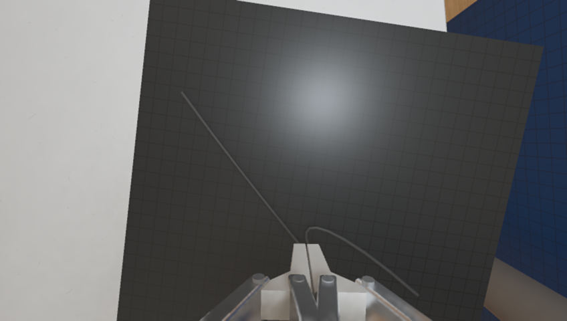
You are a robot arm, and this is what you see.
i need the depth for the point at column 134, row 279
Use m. 0.265
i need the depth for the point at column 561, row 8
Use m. 0.462
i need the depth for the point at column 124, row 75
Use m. 0.248
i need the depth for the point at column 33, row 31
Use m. 0.246
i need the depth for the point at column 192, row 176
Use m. 0.254
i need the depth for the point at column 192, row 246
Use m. 0.260
